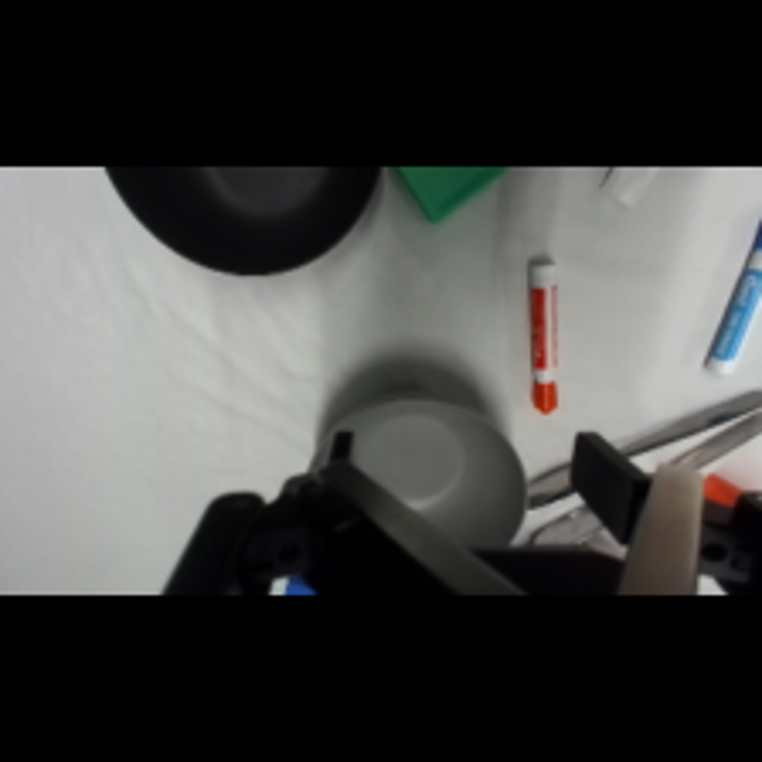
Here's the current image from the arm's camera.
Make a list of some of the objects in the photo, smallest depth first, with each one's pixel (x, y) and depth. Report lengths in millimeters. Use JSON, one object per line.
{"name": "black bowl", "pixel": [226, 219], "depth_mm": 309}
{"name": "red marker", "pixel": [542, 277], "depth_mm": 315}
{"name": "blue marker", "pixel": [743, 314], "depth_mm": 320}
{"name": "gray bowl", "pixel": [447, 464], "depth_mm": 385}
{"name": "metal tongs", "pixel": [580, 525], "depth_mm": 395}

